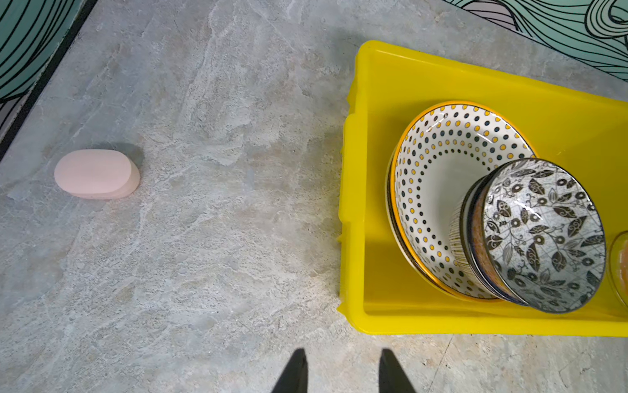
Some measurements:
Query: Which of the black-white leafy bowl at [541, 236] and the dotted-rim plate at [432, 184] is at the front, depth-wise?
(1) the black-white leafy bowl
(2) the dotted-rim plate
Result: (1) the black-white leafy bowl
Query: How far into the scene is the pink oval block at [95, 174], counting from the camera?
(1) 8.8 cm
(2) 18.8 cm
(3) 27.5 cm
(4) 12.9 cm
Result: (3) 27.5 cm
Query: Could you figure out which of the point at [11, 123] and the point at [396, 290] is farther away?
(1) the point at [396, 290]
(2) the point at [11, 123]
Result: (2) the point at [11, 123]
